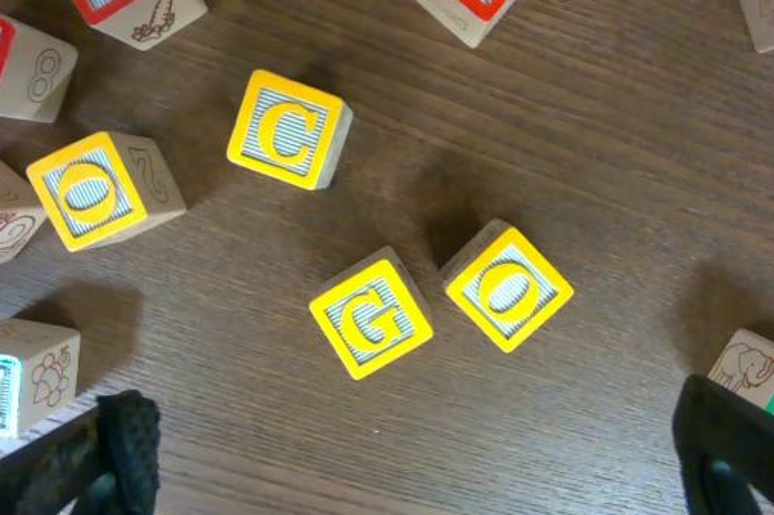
Q: Is the yellow block seen at column 282, row 100 within a radius of 7 centimetres around the gripper fingertips?
A: No
Q: Is the cube seen at column 6, row 370 within a radius of 7.2 centimetres around the gripper fingertips?
A: No
